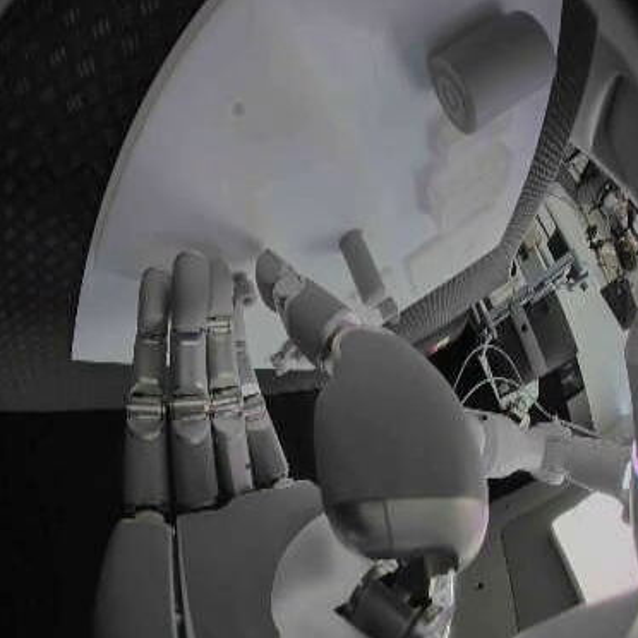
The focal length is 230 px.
Along the viewing direction, how far away is the point at (285, 144)?
Options: 19 centimetres | 9 centimetres
9 centimetres
How far does the point at (247, 263) lie from the point of view of this shot?
Options: 24 centimetres | 14 centimetres
14 centimetres
How far off is the point at (158, 143) from whoever took this picture?
Options: 6 centimetres | 4 centimetres
6 centimetres
What depth would a depth sensor at the camera report for the point at (210, 203)?
Options: 19 centimetres | 13 centimetres | 9 centimetres
9 centimetres
Please tell me the depth of the point at (228, 215) as seen from the camera.
Options: 17 centimetres | 11 centimetres
11 centimetres
